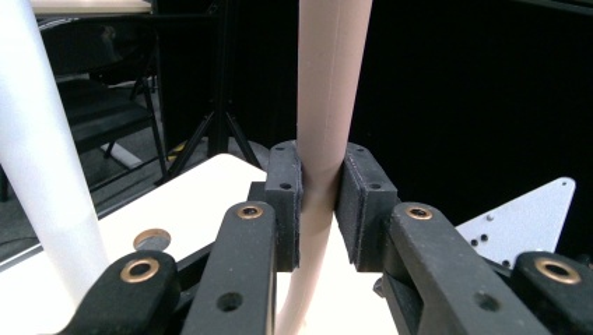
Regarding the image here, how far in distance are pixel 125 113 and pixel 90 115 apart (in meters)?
0.109

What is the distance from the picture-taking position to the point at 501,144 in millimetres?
985

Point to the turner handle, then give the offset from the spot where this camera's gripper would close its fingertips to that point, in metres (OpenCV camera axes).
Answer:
(326, 90), offset (-0.002, -0.022, -0.032)

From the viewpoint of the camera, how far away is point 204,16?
1.228m

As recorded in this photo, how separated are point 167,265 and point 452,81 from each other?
1.112m

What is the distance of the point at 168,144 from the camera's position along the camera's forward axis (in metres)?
1.548

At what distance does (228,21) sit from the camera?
1267 millimetres

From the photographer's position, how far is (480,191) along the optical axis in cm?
108.5

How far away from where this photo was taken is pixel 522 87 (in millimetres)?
890

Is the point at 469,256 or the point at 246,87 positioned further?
the point at 246,87

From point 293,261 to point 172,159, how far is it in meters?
1.600

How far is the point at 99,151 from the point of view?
1.573 metres

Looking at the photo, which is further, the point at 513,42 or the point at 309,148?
the point at 513,42

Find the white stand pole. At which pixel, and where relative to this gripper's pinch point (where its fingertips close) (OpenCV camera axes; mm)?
(42, 152), offset (-86, -6, -22)

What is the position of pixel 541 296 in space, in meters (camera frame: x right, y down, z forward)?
(0.044, 0.023, 0.054)

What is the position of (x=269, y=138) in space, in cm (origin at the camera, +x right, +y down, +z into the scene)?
(-13.7, -14.7, 154.5)

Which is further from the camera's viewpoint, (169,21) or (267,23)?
(267,23)

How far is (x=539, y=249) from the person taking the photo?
0.190 m
